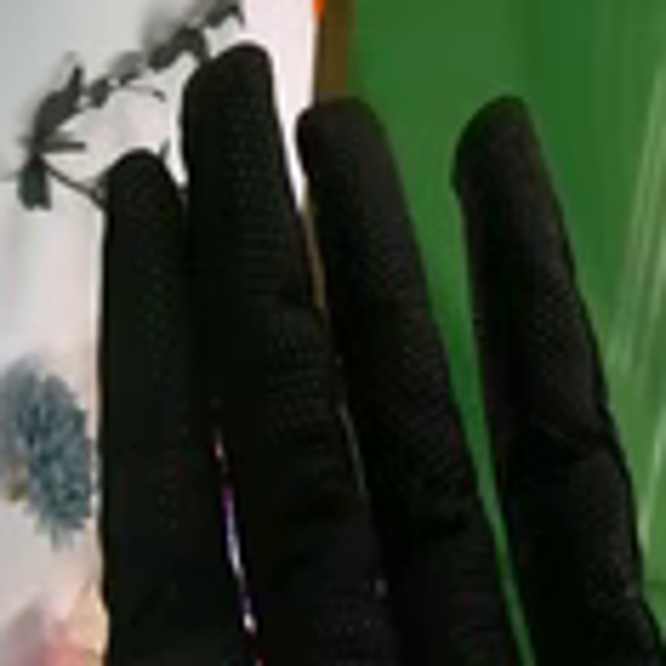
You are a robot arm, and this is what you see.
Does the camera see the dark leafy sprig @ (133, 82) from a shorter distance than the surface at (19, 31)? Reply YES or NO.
NO
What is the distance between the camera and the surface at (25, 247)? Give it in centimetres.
about 25.2 cm
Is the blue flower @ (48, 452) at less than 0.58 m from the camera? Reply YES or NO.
YES
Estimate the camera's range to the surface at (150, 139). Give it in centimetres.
about 30.7 cm
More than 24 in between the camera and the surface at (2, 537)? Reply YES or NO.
NO
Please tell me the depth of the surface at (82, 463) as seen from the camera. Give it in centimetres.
about 25.9 cm
